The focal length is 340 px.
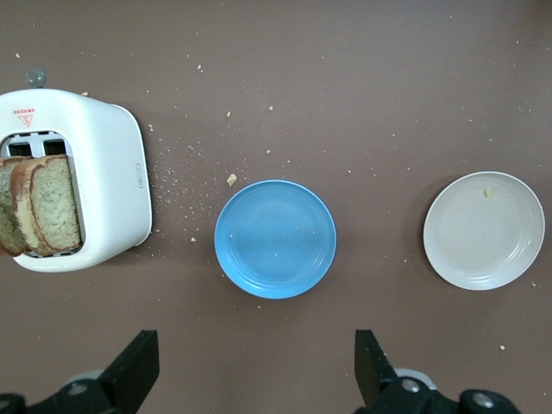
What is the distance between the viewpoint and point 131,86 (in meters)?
0.53

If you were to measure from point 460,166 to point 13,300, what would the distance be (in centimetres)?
80.1

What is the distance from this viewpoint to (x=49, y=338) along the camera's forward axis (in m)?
0.59

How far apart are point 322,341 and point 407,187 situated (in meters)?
0.30

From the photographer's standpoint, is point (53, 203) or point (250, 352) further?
point (250, 352)

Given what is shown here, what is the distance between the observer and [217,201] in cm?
55.8

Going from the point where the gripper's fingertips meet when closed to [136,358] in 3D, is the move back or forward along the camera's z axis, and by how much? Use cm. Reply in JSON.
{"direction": "back", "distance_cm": 3.6}

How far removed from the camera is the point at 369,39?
1.709ft

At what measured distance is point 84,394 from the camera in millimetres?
100

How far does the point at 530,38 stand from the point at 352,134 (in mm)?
312

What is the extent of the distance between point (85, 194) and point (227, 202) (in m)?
0.22

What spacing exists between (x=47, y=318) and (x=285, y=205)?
0.47 m

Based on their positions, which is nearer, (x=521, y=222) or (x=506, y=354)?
(x=521, y=222)

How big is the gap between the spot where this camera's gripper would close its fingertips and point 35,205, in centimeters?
31.5

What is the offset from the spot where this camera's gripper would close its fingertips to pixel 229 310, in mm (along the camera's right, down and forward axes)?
(-75, 112, 419)

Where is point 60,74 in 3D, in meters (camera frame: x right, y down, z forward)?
(-0.350, -0.218, 0.531)

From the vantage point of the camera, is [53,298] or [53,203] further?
[53,298]

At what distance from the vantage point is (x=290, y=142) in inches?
21.41

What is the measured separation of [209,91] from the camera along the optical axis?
0.53 m

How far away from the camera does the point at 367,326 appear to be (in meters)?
0.58

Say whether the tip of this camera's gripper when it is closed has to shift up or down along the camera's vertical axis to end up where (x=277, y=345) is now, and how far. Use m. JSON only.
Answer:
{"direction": "down", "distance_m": 0.177}

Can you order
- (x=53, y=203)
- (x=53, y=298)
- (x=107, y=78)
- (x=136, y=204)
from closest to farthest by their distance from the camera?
(x=53, y=203) → (x=136, y=204) → (x=107, y=78) → (x=53, y=298)

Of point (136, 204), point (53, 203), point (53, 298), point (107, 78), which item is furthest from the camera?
point (53, 298)

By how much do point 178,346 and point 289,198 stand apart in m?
0.33

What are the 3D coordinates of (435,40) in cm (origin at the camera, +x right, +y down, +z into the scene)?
(24.6, -26.7, 52.1)

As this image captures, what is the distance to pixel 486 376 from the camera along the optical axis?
0.59 metres

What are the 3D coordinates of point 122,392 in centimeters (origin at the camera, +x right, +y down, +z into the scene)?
(-5.5, 6.4, 11.6)
